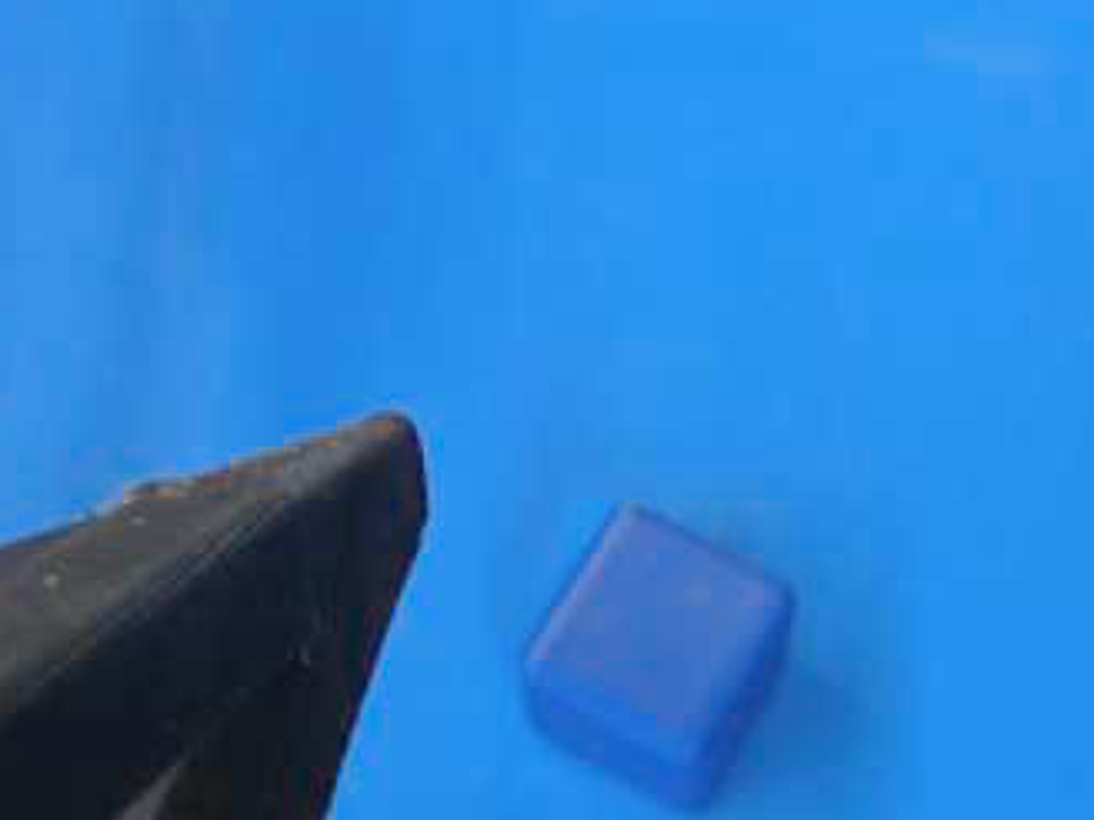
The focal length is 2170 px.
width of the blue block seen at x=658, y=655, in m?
0.04
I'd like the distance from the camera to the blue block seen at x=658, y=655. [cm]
40
